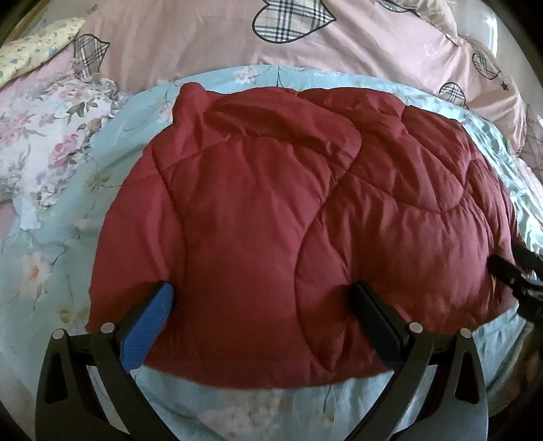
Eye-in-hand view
**What's the straight distance from the red quilted jacket at x=272, y=210 over to the point at x=434, y=156? Answer in m. No need to be exact. Digits only.**
0.16

**What's the straight distance from the point at x=169, y=299 over to the point at x=156, y=157? Answer in m. No need to be exact. Digits only.**
0.11

**What's the straight distance from the point at x=280, y=168 over to the point at x=194, y=103? Answer in m. No need to be exact. Digits only.**
0.15

